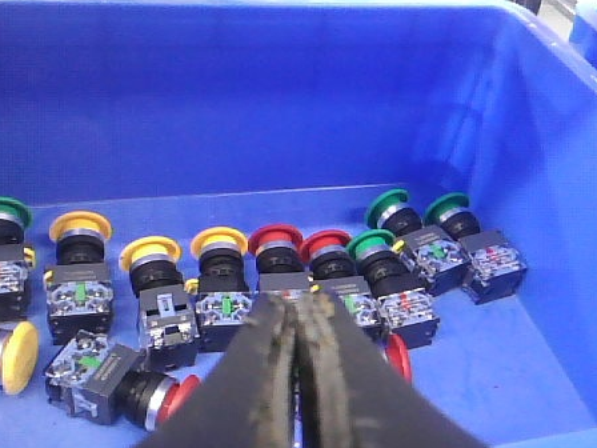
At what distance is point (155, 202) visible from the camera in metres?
0.492

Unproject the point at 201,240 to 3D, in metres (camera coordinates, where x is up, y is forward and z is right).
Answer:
(-0.011, 0.438, -0.065)

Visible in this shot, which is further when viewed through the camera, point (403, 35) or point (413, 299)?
point (403, 35)

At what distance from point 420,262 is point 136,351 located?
7.53 inches

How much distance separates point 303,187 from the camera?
523 millimetres

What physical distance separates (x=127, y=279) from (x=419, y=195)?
242 mm

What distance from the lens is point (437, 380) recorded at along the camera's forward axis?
0.410 m

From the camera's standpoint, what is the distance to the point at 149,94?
17.18 inches

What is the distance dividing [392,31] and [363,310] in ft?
0.629

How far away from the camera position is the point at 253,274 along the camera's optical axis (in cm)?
44.4

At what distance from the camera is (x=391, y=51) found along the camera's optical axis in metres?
0.457

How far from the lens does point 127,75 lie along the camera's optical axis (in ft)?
1.387

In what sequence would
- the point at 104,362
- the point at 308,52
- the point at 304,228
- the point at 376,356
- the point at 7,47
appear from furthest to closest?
1. the point at 304,228
2. the point at 308,52
3. the point at 7,47
4. the point at 104,362
5. the point at 376,356

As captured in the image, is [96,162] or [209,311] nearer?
[209,311]

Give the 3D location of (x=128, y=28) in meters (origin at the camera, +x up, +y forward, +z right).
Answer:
(0.122, 0.403, -0.106)

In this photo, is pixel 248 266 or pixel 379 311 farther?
pixel 248 266

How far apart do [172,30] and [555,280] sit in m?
0.293

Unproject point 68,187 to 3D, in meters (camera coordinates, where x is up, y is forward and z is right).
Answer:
(0.026, 0.469, -0.165)

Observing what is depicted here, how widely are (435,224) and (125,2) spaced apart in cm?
26.5

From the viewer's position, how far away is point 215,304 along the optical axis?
40.0cm

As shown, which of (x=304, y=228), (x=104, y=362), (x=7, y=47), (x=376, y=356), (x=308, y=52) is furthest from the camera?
(x=304, y=228)

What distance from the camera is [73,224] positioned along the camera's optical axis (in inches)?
16.60

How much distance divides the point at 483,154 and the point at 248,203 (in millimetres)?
182
